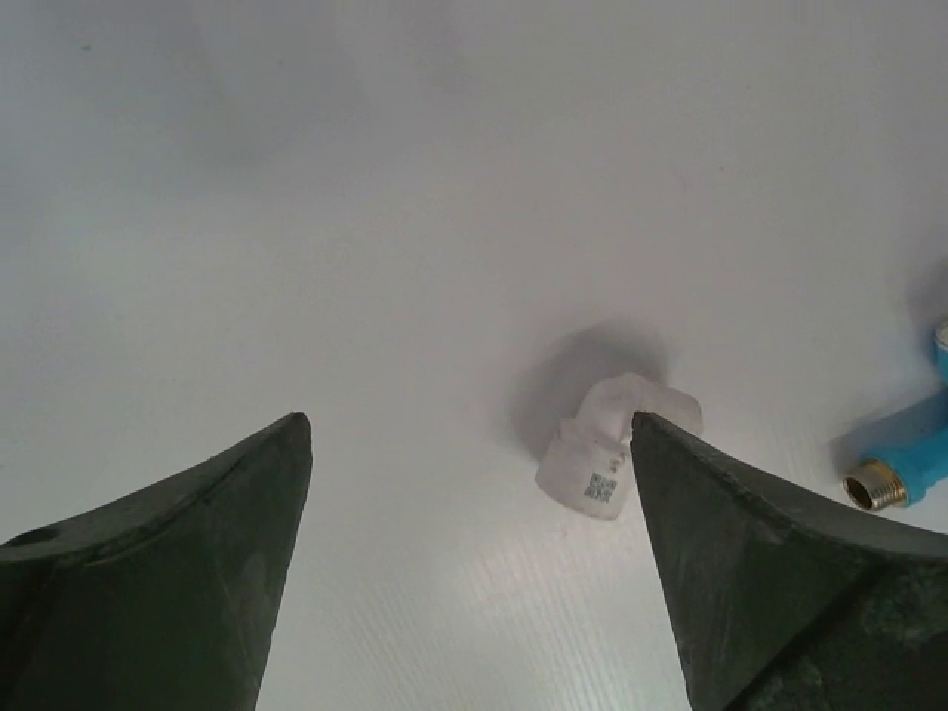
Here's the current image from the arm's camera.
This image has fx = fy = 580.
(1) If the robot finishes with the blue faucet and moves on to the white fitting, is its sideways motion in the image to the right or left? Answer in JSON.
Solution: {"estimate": "left"}
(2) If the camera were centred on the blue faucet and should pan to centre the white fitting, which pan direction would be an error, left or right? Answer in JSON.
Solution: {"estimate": "right"}
